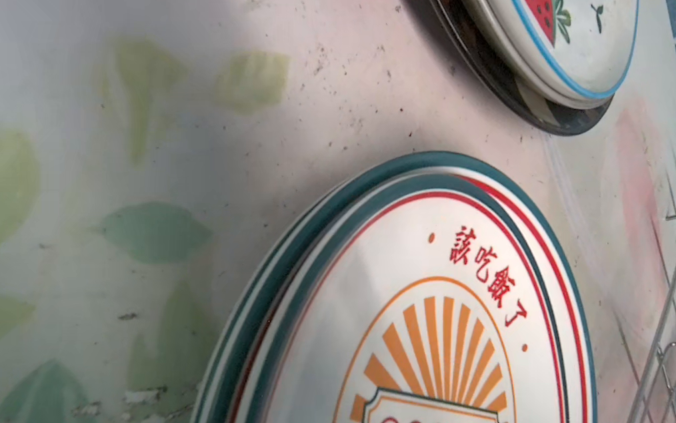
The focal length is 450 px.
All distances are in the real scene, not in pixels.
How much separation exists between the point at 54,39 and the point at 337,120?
84 millimetres

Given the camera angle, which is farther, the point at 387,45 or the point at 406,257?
the point at 387,45

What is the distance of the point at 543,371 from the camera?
0.638 ft

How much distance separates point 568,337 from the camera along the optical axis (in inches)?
7.97

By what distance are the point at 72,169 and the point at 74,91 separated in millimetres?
18

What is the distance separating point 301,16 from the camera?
0.527ft

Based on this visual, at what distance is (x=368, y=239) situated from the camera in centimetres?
13.8

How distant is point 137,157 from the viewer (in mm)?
122

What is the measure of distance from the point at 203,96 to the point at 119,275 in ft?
0.171

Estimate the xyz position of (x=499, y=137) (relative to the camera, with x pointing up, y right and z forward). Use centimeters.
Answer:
(3.4, 8.3, 23.1)

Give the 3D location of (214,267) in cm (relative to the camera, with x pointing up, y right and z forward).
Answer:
(-1.6, -3.5, 13.0)

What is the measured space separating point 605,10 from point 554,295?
163mm

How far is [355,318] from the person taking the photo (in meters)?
0.138

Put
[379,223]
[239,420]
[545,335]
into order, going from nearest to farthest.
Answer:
[239,420] → [379,223] → [545,335]

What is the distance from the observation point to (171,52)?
0.431ft

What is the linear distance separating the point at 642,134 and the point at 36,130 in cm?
41.5

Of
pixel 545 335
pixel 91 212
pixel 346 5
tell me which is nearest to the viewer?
pixel 91 212

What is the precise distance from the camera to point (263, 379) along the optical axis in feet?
0.322

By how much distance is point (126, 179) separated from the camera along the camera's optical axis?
0.119 metres

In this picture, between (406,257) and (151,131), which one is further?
(406,257)

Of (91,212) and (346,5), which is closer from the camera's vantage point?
(91,212)

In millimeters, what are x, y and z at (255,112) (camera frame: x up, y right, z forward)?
(27, -26, 145)
